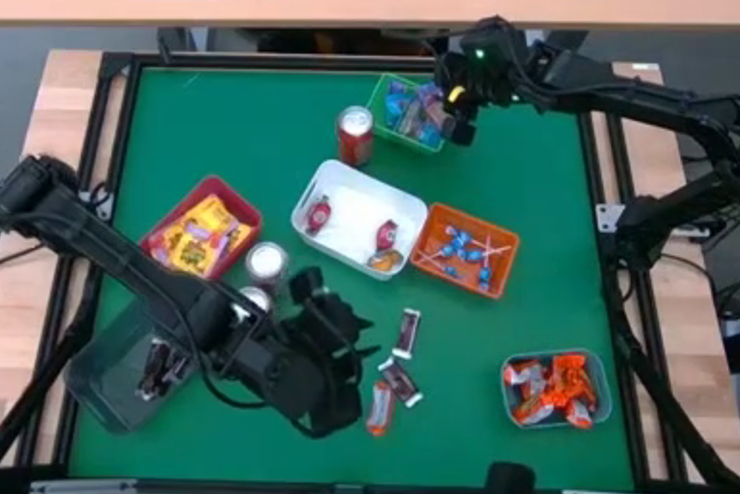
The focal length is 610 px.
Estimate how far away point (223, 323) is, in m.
0.626
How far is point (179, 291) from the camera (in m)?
0.617
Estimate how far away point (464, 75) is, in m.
0.889
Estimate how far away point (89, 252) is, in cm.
61.7
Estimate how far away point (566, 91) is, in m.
0.766
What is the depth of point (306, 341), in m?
0.671
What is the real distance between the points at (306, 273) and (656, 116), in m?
0.454
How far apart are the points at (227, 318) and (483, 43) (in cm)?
47.1
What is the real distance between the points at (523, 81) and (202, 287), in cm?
47.4
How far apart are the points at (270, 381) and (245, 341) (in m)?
0.058
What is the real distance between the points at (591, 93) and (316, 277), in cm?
40.6
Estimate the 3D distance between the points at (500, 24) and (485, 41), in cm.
3.1
